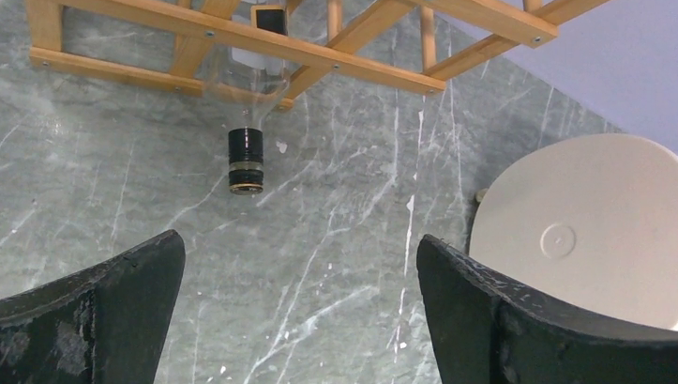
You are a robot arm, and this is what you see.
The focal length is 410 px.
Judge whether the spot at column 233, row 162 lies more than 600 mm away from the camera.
no
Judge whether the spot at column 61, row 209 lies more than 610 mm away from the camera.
no
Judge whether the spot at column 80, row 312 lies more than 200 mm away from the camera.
no
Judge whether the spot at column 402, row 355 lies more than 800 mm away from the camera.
no
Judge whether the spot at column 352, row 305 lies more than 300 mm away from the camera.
yes
